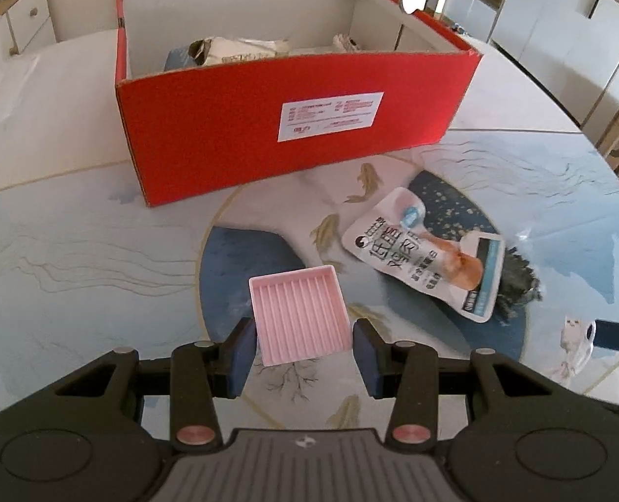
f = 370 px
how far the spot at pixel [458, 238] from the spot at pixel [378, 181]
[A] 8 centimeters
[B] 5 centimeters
A
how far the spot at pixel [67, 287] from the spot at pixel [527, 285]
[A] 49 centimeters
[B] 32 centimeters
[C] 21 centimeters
B
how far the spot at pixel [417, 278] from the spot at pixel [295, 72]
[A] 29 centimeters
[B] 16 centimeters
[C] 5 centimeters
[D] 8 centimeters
B
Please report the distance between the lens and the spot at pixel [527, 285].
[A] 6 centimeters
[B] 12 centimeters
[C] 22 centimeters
C
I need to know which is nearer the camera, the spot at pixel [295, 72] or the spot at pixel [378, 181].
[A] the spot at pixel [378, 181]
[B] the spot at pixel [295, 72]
B
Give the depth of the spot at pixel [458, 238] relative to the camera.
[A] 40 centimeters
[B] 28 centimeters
B
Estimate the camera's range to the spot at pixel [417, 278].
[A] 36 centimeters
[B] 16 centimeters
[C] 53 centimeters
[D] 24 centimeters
D
